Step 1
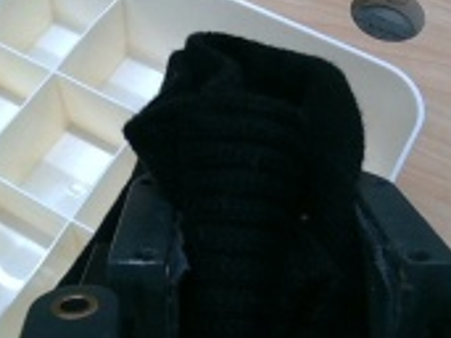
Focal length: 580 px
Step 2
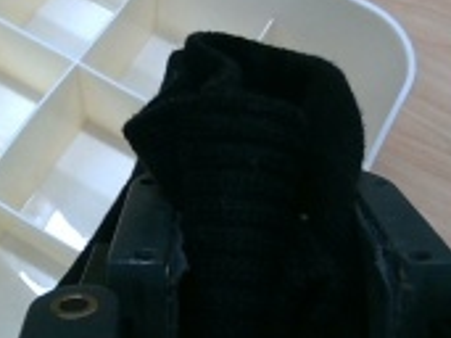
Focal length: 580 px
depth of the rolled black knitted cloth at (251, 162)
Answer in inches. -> 3.3 inches.
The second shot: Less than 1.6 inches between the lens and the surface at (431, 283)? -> No
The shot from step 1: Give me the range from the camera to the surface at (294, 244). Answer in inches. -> Estimated at 3.4 inches.
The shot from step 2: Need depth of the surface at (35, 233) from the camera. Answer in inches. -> I'd estimate 8.4 inches.
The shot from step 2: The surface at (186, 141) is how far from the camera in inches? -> About 3.4 inches from the camera.
